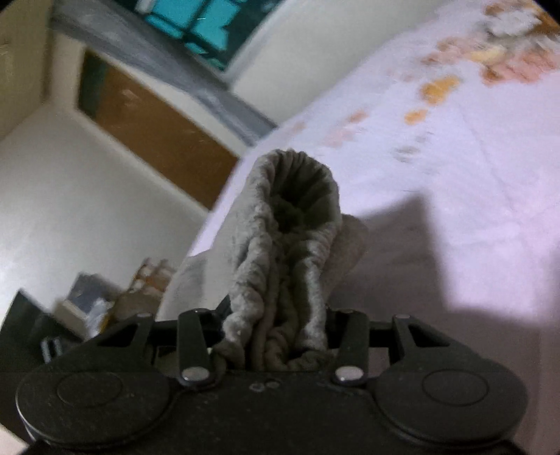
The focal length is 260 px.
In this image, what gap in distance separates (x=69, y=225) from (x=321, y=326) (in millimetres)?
2514

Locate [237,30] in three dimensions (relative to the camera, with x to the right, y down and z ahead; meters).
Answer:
(-0.244, -1.316, 1.228)

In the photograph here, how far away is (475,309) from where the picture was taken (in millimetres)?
128

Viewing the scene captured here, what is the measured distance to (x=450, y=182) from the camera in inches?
7.89

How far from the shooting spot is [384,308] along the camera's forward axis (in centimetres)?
19.2

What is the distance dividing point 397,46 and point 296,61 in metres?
0.867

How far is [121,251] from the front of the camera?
80.31 inches

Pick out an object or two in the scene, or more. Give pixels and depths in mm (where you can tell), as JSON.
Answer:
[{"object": "wooden door", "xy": [157, 137], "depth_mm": 1989}, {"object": "pants", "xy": [294, 224]}, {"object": "bed", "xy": [455, 174], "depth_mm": 200}]

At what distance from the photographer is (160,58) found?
126.6cm

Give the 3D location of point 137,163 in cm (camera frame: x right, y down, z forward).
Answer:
(-141.1, -79.2, 229.6)

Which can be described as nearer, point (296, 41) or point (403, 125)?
point (403, 125)

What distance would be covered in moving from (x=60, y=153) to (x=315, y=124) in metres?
2.584

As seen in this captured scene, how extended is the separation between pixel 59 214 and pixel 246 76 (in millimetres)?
1958

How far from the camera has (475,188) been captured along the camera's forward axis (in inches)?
6.80

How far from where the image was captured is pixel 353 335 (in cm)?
7.9

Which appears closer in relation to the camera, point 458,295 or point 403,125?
point 458,295

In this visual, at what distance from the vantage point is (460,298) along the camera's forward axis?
0.143 meters

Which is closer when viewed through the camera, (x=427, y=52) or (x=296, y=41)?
(x=427, y=52)
